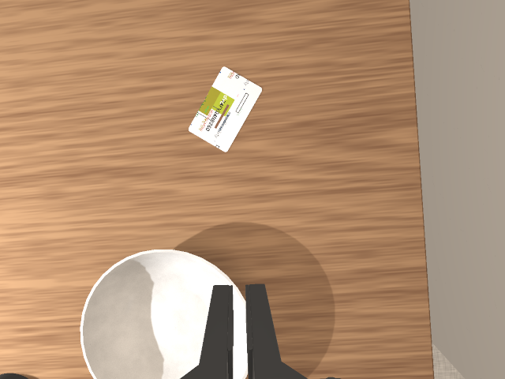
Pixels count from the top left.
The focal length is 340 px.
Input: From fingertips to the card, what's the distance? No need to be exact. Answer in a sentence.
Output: From the fingertips, the distance to the card comes to 0.30m.
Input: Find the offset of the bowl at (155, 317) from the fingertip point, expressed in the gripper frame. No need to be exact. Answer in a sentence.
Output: I can touch the bowl with my fingertips by moving 0.10m to the left, 0.21m down and 0.22m forward.
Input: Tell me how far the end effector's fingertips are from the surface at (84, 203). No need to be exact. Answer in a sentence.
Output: Measured from the fingertips, the surface at (84, 203) is 0.35m away.
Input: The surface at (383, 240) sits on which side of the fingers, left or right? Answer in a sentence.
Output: Compared with the jaws, the surface at (383, 240) is off to the right.
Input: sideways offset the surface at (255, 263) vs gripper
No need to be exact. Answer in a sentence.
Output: The lateral offset of the surface at (255, 263) from the gripper fingertips is 0.02m to the right.
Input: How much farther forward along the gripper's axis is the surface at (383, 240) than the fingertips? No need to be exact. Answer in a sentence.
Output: The surface at (383, 240) lies ahead of the gripper tips, along the gripper axis, by 0.23m.
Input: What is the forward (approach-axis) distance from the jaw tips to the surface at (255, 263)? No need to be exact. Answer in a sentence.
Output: The fingertips would draw level with the surface at (255, 263) after a forward move of 0.23m.
